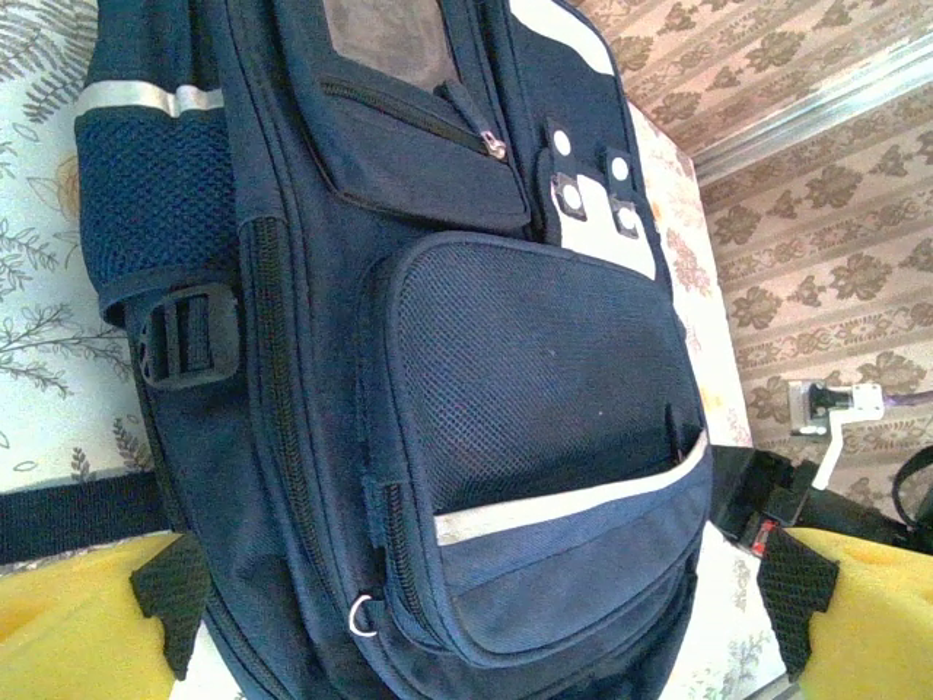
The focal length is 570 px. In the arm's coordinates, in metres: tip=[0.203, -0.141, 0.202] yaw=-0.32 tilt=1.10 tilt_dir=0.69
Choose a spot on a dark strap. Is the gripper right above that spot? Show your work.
Dark strap: at (44, 521)
Going straight down, the gripper lands at: (259, 572)
Error right in the picture ≈ -0.032 m
Error up in the picture ≈ 0.019 m
Picture right, in the arm's axes = (cos(yaw), sin(yaw)) = (cos(-0.32), sin(-0.32)) = (0.949, -0.315)
Picture up, in the arm's axes = (-sin(yaw), cos(yaw)) = (0.315, 0.949)
Move = error right · picture right + error up · picture up = -0.032 · (0.949, -0.315) + 0.019 · (0.315, 0.949) = (-0.024, 0.028) m
Goal = tip + move = (0.203, -0.141) + (-0.024, 0.028) = (0.179, -0.113) m
Length of the move = √((-0.024)² + 0.028²) = 0.037 m
Lined up (within 0.02 m)? 0.037 ≥ 0.02, so no
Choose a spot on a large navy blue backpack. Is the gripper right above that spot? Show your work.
Large navy blue backpack: at (371, 241)
Going straight down, the gripper lands at: (259, 572)
Error right in the picture ≈ 0.027 m
Error up in the picture ≈ 0.113 m
Picture right, in the arm's axes = (cos(yaw), sin(yaw)) = (cos(-0.32), sin(-0.32)) = (0.949, -0.315)
Picture up, in the arm's axes = (-sin(yaw), cos(yaw)) = (0.315, 0.949)
Move = error right · picture right + error up · picture up = 0.027 · (0.949, -0.315) + 0.113 · (0.315, 0.949) = (0.061, 0.099) m
Goal = tip + move = (0.203, -0.141) + (0.061, 0.099) = (0.264, -0.042) m
Length of the move = √(0.061² + 0.099²) = 0.116 m
Lined up (within 0.02 m)? 0.116 ≥ 0.02, so no
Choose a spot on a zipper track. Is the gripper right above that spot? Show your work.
Zipper track: at (384, 102)
Going straight down, the gripper lands at: (259, 572)
Error right in the picture ≈ 0.026 m
Error up in the picture ≈ 0.177 m
Picture right, in the arm's axes = (cos(yaw), sin(yaw)) = (cos(-0.32), sin(-0.32)) = (0.949, -0.315)
Picture up, in the arm's axes = (-sin(yaw), cos(yaw)) = (0.315, 0.949)
Move = error right · picture right + error up · picture up = 0.026 · (0.949, -0.315) + 0.177 · (0.315, 0.949) = (0.080, 0.160) m
Goal = tip + move = (0.203, -0.141) + (0.080, 0.160) = (0.283, 0.019) m
Length of the move = √(0.080² + 0.160²) = 0.179 m
Lined up (within 0.02 m)? 0.179 ≥ 0.02, so no
